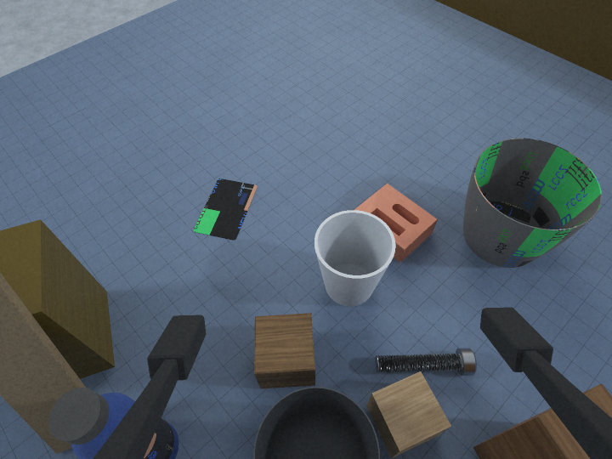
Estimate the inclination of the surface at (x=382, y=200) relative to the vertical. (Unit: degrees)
90 deg

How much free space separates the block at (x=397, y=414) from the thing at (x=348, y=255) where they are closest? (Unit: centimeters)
8.6 centimeters

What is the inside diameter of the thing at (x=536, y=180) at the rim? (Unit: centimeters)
11.5 centimeters

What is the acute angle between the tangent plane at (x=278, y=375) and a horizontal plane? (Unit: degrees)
88 deg

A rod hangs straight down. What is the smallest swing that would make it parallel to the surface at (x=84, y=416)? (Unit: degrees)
90 deg

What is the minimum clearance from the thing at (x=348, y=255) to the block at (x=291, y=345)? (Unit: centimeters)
3.5 centimeters

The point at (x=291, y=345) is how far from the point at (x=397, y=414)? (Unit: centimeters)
10.3 centimeters

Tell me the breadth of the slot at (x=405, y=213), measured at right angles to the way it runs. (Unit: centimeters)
1.2 centimeters

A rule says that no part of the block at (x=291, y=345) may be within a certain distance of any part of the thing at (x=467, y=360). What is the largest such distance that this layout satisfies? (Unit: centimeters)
5.8 centimeters

